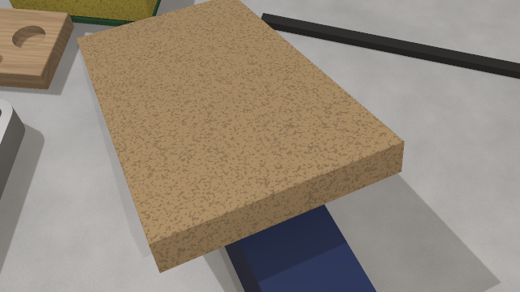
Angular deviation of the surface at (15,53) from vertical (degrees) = 90 degrees
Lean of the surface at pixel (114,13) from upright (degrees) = 0 degrees
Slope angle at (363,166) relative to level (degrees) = 72 degrees
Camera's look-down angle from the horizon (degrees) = 56 degrees
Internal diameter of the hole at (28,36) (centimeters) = 2.3 centimetres
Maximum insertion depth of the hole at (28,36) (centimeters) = 0.7 centimetres
